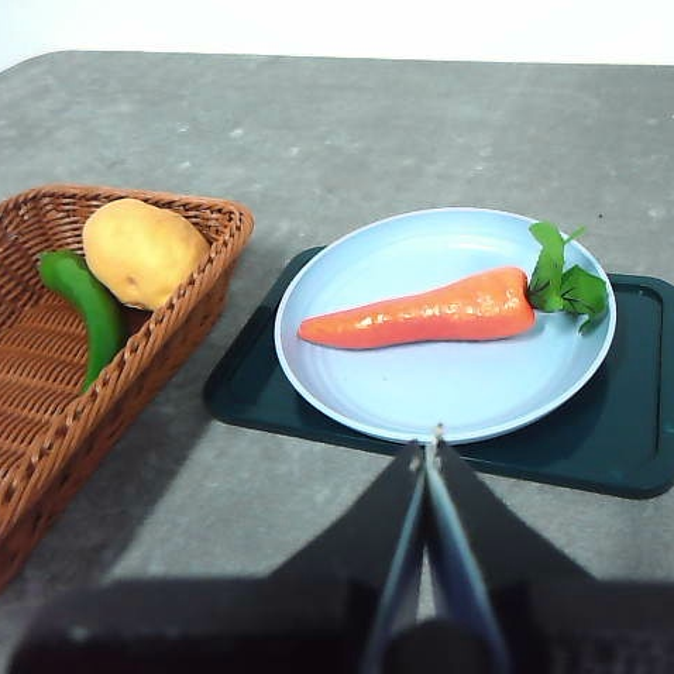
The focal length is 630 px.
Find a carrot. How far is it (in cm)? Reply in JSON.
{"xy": [485, 306], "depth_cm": 35.7}
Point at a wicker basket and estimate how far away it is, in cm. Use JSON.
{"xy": [11, 487], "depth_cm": 26.5}
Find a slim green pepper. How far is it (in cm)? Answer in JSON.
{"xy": [65, 272], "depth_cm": 41.1}
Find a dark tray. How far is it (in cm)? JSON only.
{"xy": [614, 440], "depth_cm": 32.4}
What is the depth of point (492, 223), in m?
0.426
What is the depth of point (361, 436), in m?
0.339
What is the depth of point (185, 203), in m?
0.422
